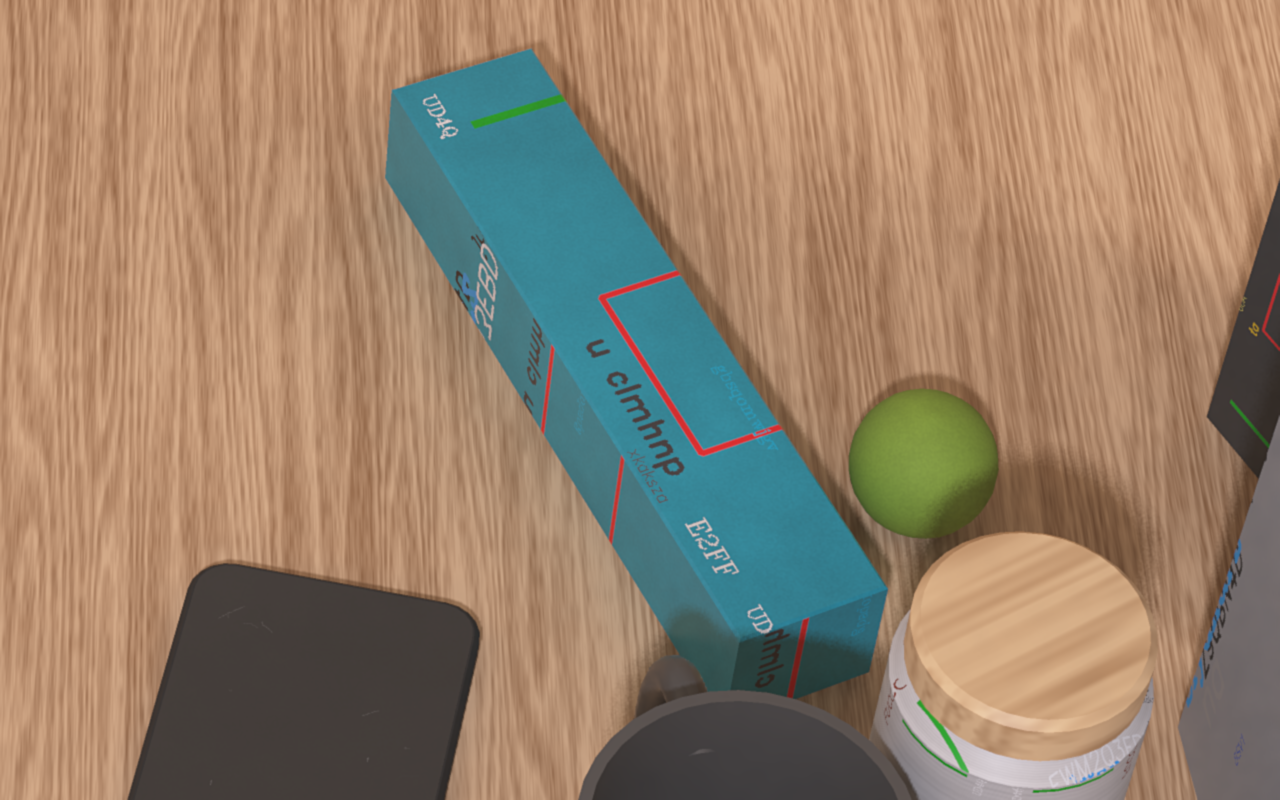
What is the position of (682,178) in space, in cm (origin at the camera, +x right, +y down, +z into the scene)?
(1.2, -6.3, 123.6)

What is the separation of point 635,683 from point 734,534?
4.8 centimetres

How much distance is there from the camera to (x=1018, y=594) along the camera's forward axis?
0.97 metres

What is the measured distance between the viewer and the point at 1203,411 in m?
1.20

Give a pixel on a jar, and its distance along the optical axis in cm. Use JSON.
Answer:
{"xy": [1019, 675], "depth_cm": 96.0}

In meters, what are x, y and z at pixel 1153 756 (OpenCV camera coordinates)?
(0.133, 0.092, 1.122)

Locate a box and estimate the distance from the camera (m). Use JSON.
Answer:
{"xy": [632, 383], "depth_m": 1.136}

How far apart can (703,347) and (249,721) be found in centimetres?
15.9

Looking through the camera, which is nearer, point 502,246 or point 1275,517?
point 1275,517

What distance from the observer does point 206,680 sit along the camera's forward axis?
43.24 inches

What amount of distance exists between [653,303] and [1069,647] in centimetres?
22.4

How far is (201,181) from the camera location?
121.8 cm

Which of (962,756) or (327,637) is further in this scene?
(327,637)

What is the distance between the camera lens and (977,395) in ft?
3.92

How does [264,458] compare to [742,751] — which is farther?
[264,458]

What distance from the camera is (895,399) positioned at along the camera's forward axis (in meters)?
1.14

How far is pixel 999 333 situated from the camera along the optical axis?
1210 millimetres

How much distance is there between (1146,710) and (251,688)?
243 mm

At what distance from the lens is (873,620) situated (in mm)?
1110
